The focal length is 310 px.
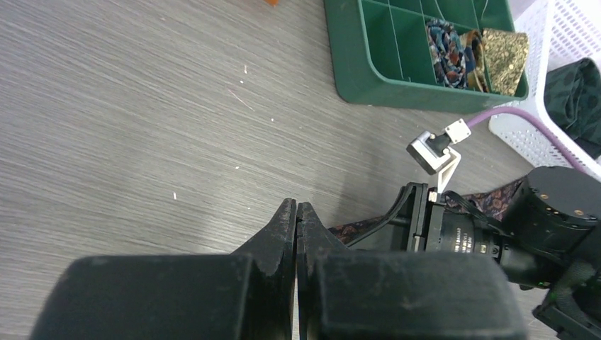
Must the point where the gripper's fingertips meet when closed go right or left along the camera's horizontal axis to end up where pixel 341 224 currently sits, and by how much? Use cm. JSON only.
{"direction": "right", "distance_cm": 5.3}

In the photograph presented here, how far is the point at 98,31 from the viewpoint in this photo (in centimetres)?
29.8

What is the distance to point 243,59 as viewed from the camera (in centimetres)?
35.8

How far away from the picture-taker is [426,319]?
30 mm

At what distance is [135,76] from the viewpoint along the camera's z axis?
0.304 meters

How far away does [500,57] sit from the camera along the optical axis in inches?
17.54

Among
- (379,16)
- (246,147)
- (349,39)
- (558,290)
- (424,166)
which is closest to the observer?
(558,290)

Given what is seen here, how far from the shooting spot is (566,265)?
24.6cm

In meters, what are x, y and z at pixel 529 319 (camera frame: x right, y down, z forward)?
(0.366, 0.235, 0.484)

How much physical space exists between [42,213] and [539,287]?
17.20 inches

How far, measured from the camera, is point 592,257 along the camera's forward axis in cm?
22.8

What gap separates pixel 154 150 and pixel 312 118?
0.610 ft

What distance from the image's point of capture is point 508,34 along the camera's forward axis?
0.443 meters

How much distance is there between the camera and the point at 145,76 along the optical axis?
30.9cm

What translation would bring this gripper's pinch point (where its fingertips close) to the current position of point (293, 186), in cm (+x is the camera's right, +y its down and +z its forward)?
(-0.6, -0.1, 20.5)

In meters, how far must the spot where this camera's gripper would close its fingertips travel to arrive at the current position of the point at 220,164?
0.194

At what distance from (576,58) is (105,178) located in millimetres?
874

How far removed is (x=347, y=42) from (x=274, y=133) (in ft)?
0.464

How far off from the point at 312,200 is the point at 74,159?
0.239 m

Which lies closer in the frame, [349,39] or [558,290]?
[558,290]

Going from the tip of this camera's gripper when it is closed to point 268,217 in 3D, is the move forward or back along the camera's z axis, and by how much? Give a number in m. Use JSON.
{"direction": "forward", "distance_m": 0.187}

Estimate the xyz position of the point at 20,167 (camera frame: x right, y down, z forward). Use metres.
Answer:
(-0.233, -0.004, 0.252)

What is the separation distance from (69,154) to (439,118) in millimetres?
481

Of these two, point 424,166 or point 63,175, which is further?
point 424,166

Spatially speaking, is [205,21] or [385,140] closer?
[205,21]

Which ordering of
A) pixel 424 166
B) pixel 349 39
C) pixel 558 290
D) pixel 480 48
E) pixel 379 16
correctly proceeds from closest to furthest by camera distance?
pixel 558 290 < pixel 424 166 < pixel 349 39 < pixel 379 16 < pixel 480 48

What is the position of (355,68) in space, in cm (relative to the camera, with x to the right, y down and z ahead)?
(6.5, -12.1, 35.8)
